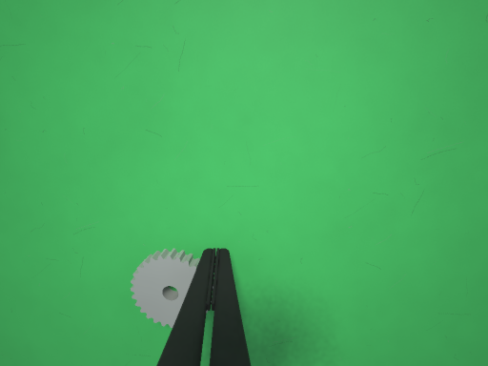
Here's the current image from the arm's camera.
Q1. What's the offset between my fingertips and the gear, per axis of my own frame in centimeters?
A1. left: 3.8, down: 2.0 and back: 0.4

Q2. would 1 centimetre of forward travel leave the gripper short of point (245, 59)
A2. Yes.

Q3. Lateral shift needed to align the end effector with point (477, 106) in centimeters?
A3. right: 13.3

Q4. Compute the left/right, up/down and forward/back components of the move to point (183, 207), in the hand frame. Answer in centimeters.
A4. left: 2.0, up: 2.2 and forward: 1.5

